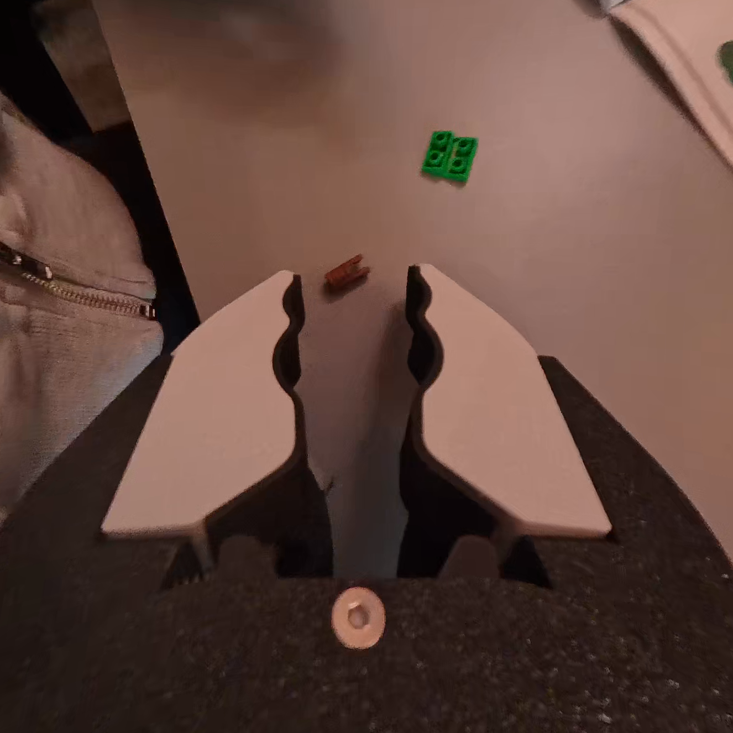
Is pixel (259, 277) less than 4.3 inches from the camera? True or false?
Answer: False
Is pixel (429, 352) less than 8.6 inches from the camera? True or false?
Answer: True
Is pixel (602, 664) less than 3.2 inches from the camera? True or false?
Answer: True
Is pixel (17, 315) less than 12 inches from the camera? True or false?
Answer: True
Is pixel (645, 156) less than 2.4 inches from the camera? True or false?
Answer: False
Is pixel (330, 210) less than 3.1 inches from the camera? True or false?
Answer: False
